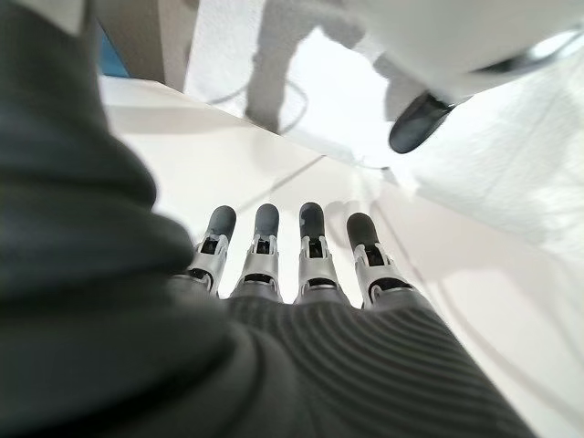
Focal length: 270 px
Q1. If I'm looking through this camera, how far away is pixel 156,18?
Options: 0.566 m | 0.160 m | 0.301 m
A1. 0.566 m

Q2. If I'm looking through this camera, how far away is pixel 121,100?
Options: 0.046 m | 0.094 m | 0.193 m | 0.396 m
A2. 0.396 m

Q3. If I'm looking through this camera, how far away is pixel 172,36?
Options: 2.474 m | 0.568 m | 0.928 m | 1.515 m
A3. 0.568 m

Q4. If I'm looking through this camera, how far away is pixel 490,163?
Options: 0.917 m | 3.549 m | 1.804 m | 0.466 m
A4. 0.466 m

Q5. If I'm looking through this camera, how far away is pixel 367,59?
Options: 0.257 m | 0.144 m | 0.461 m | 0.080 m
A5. 0.461 m

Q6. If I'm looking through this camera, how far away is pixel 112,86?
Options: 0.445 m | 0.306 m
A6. 0.445 m

